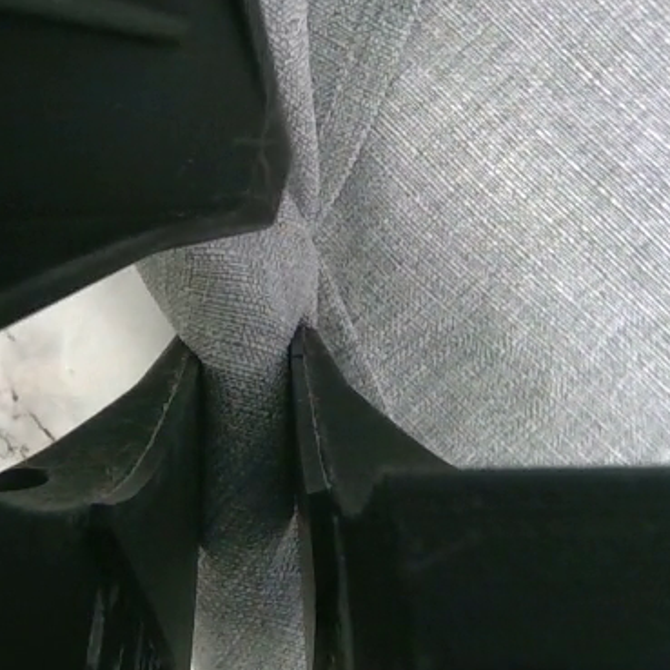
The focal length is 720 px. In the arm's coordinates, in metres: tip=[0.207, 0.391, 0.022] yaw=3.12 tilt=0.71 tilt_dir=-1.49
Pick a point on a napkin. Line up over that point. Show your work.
Napkin: at (603, 138)
Going straight down, the gripper lands at: (251, 345)
Gap right in the image: about 0.071 m
Gap up in the image: about 0.042 m
Image right, in the arm's axes = (cos(yaw), sin(yaw)) = (cos(3.12), sin(3.12)) = (-1.000, 0.022)
Image up, in the arm's axes = (-sin(yaw), cos(yaw)) = (-0.022, -1.000)
Move = gap right * image right + gap up * image up = 0.071 * (-1.000, 0.022) + 0.042 * (-0.022, -1.000) = (-0.072, -0.040) m
Goal = tip + move = (0.207, 0.391) + (-0.072, -0.040) = (0.135, 0.351) m
Distance to move = sqrt((-0.072)^2 + (-0.040)^2) = 0.082 m
Lined up before moving (within 0.02 m)? 0.082 >= 0.02, so no
